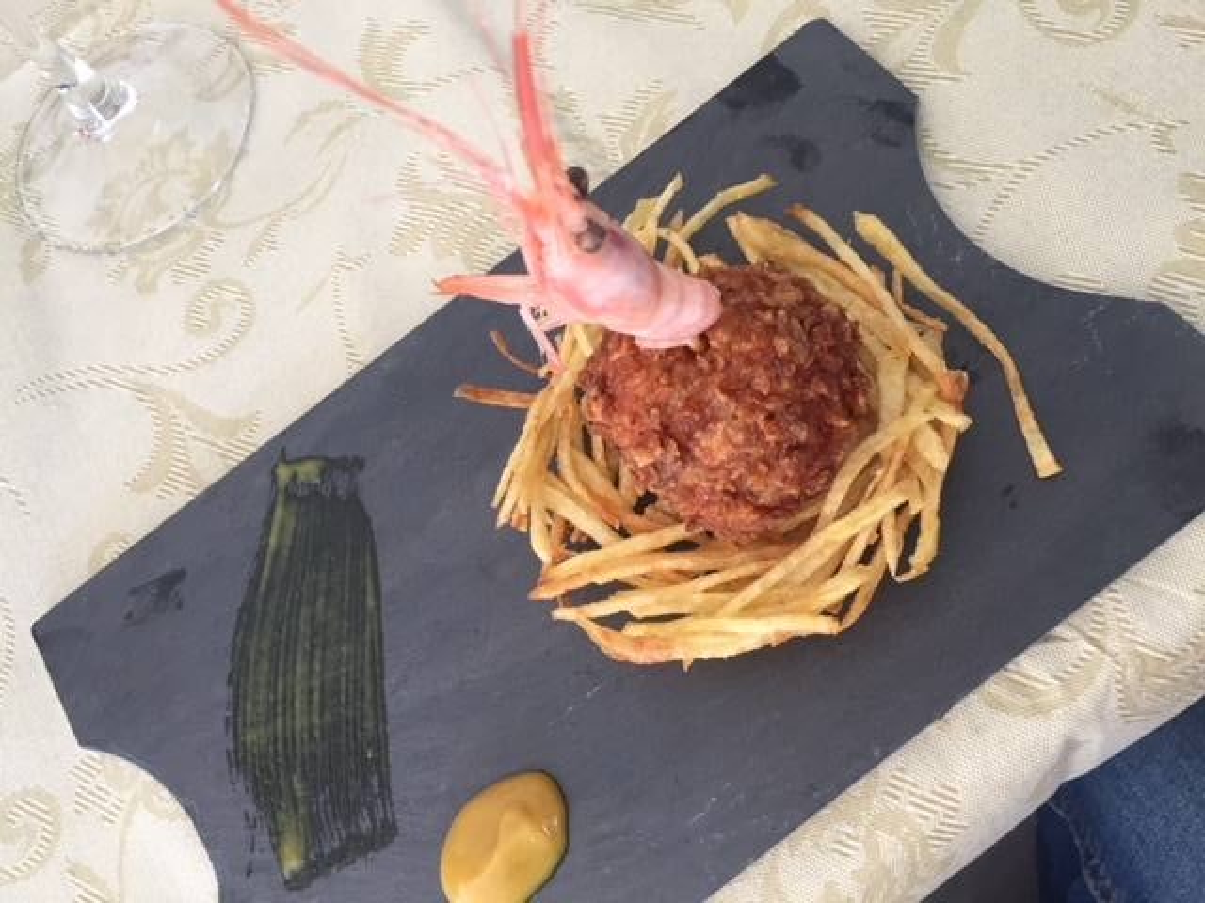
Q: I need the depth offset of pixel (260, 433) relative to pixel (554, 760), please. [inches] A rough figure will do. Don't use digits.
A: Three inches
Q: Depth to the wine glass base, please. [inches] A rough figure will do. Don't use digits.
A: Twenty-two inches
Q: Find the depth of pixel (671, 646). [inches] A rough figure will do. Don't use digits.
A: Seventeen inches
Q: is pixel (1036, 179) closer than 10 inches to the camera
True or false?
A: False
